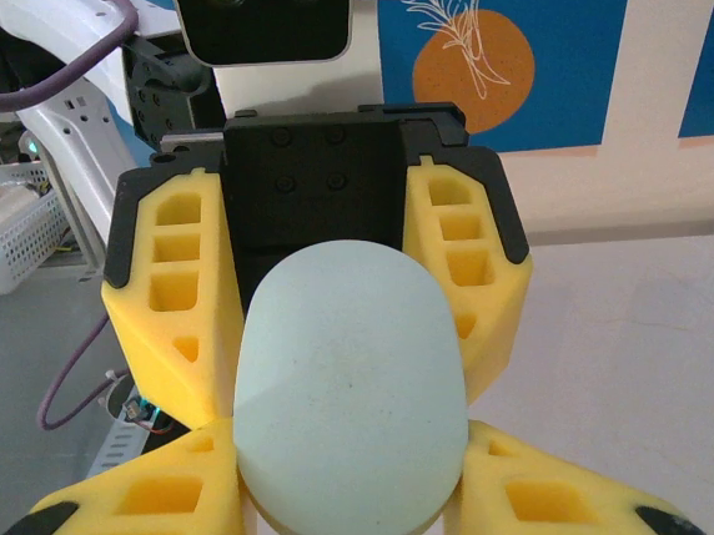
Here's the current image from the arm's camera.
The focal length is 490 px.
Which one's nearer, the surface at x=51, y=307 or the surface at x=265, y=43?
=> That's the surface at x=265, y=43.
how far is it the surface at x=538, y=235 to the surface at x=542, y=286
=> Roughly 17.2 centimetres.
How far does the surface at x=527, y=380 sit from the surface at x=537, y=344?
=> Somewhere around 6.2 centimetres.
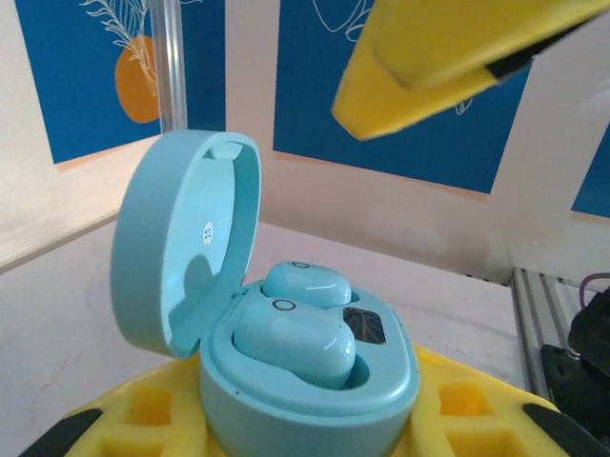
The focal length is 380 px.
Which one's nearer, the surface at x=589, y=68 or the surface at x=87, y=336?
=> That's the surface at x=87, y=336.
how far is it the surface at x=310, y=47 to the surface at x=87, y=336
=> Roughly 56.8 centimetres.
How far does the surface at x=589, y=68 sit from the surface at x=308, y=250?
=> Somewhere around 50.2 centimetres.
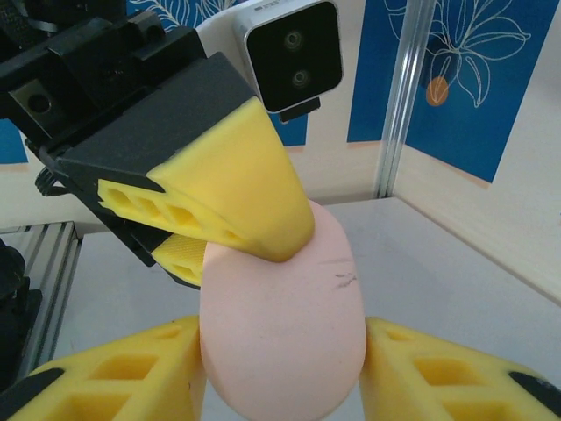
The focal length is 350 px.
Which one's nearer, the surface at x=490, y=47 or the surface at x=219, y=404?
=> That's the surface at x=219, y=404.
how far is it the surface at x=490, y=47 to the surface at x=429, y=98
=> Roughly 15.8 centimetres.
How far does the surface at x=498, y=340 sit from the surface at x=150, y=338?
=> Somewhere around 52.4 centimetres.
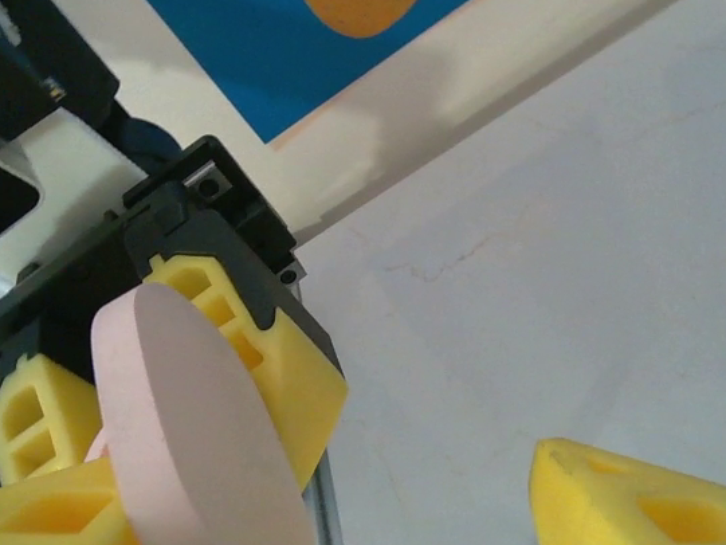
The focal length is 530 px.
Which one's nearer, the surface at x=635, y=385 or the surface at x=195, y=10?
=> That's the surface at x=635, y=385.
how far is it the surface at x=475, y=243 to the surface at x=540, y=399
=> Roughly 19.8 centimetres.
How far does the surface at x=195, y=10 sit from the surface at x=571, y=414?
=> Somewhere around 56.7 centimetres.
